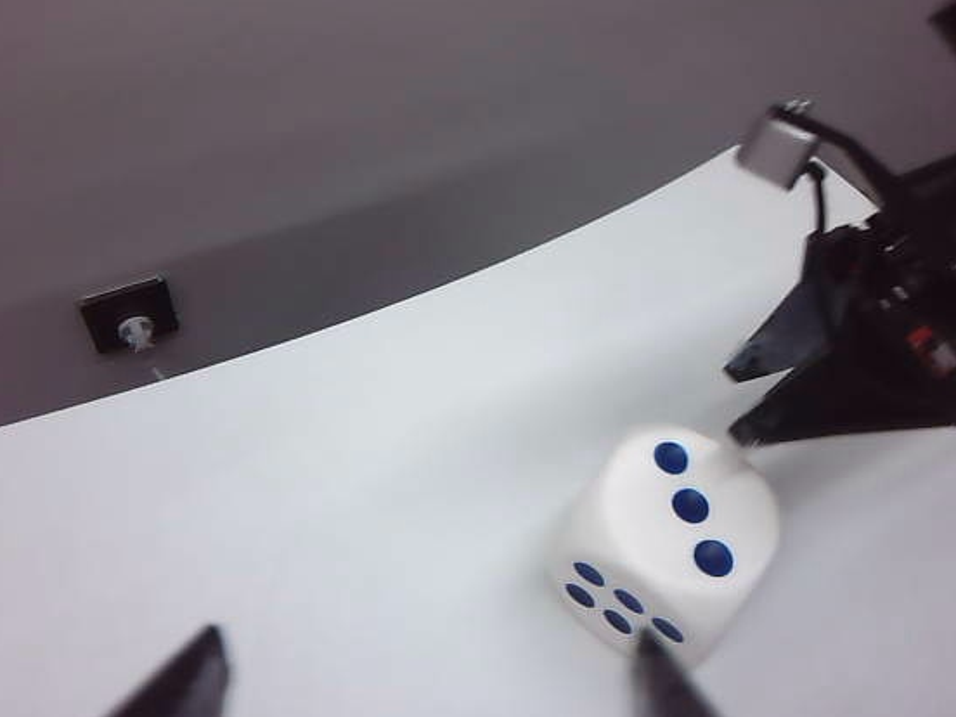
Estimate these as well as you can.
Question: A laser rangefinder at the camera fires one pulse that strikes both the dark wall socket and the dice at (671,537). Does the reflection off the dark wall socket come back later?
Answer: yes

Question: If x-coordinates increased from the right edge toward the left edge, would the dice at (671,537) have a lower x-coordinate than the dark wall socket?
Answer: yes

Question: After a vertical flip (top swapped with bottom), which half of the image would the dark wall socket be in, left or right?
Answer: left

Question: Which border of the frame, left or right, lies furthest from the dice at (671,537)?
Answer: left

